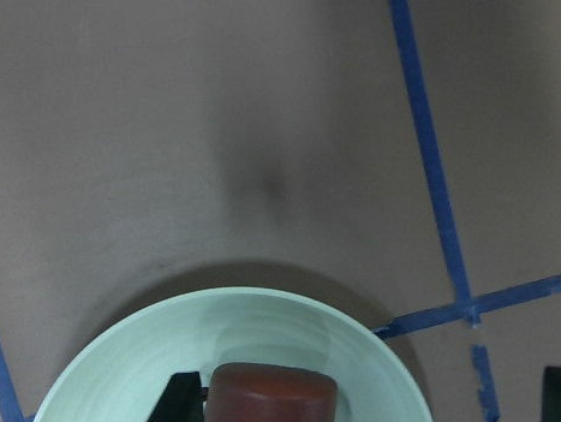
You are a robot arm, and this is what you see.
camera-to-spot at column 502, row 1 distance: 28.2 centimetres
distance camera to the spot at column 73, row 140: 28.2 centimetres
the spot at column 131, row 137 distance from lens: 28.3 centimetres
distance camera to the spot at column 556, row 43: 28.6 centimetres
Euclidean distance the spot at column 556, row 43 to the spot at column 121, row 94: 22.9 centimetres
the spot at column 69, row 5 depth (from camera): 27.5 centimetres
